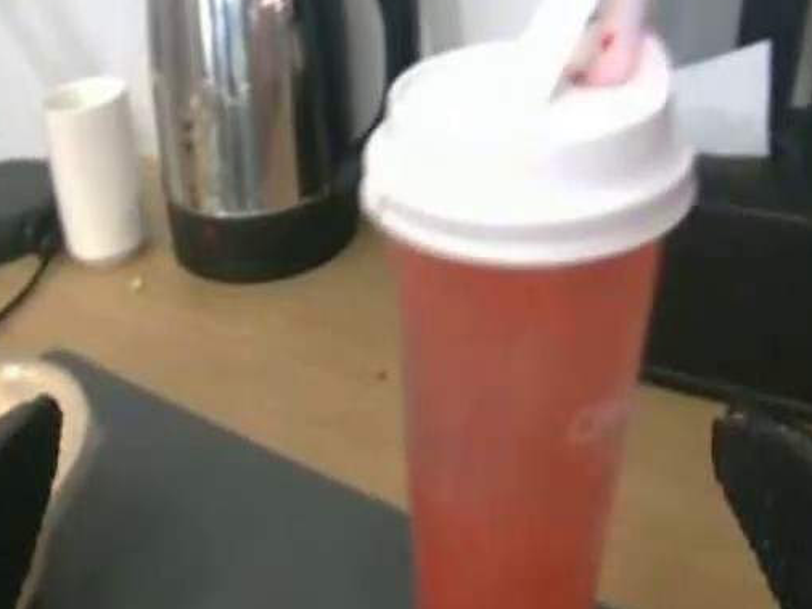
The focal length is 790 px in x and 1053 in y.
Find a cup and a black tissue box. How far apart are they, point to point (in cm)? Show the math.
Cup: pixel (95, 164), depth ≈ 59.9 cm
Black tissue box: pixel (761, 290), depth ≈ 40.8 cm
Difference across the image ≈ 41.5 cm
Depth difference = 59.9 − 40.8 = 19.1 cm
Straight-line distance = √(difference across the image² + depth difference²) = √(41.5² + 19.1²) = 45.7 cm
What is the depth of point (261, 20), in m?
0.53
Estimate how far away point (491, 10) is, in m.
0.55
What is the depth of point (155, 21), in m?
0.56
